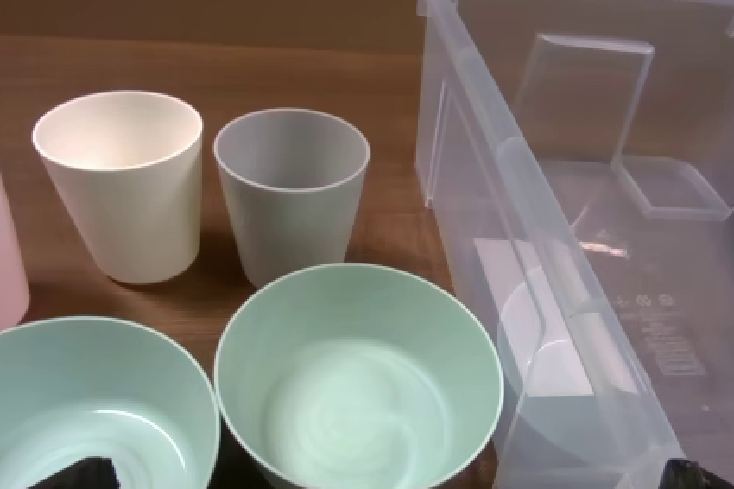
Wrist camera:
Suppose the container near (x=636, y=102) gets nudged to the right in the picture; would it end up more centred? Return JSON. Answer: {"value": "no"}
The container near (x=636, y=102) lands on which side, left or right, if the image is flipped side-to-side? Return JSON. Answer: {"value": "left"}
